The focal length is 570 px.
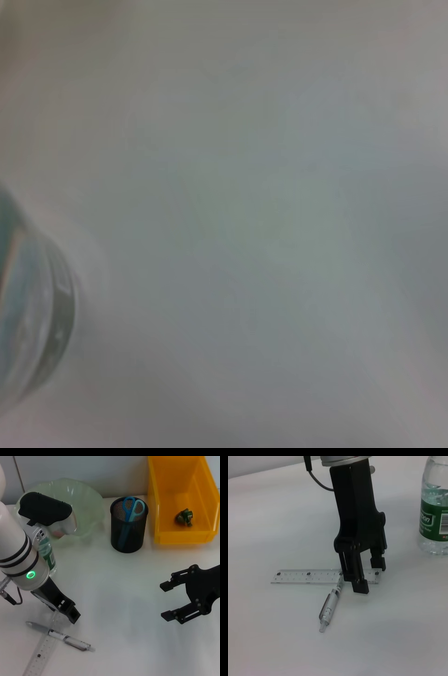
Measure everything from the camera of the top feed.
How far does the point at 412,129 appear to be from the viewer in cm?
22.3

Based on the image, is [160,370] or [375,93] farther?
[375,93]

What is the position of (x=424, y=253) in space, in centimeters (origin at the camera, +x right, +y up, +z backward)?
(7.5, -1.1, -21.5)

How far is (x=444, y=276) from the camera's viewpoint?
0.215 meters

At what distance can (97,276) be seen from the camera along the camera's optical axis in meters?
0.193

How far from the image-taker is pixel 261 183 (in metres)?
0.209

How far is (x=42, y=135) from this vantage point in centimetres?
19.9

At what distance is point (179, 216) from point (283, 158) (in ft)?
0.148

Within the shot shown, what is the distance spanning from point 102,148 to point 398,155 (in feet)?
0.366

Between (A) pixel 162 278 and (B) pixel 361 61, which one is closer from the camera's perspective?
(A) pixel 162 278

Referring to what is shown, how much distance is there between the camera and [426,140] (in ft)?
0.733

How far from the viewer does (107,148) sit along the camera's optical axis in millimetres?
202

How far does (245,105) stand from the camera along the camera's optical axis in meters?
0.214

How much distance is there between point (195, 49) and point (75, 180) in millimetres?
67

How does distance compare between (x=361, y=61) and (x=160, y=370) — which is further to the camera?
(x=361, y=61)

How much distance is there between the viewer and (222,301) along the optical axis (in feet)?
0.654

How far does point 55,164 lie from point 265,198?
7.6cm

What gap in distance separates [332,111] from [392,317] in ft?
0.263

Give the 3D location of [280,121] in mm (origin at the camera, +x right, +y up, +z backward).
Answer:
(21, 39, -215)

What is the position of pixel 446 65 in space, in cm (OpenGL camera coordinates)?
(8.9, 6.4, -23.1)

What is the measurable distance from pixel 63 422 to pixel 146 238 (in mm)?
66
